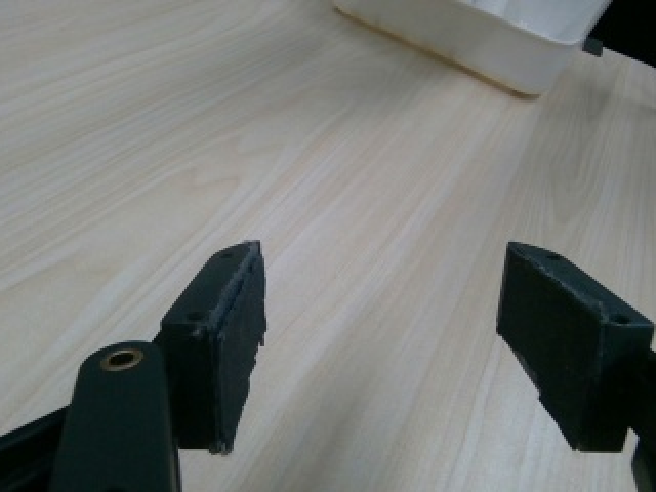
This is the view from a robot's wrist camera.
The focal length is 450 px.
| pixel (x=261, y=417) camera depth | 6.3 inches |
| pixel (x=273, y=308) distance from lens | 7.5 inches |
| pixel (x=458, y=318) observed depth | 8.0 inches |
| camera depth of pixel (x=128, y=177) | 8.9 inches |
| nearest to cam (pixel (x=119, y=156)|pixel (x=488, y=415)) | pixel (x=488, y=415) |
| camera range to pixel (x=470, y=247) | 9.3 inches |
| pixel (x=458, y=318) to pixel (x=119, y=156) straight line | 7.5 inches |
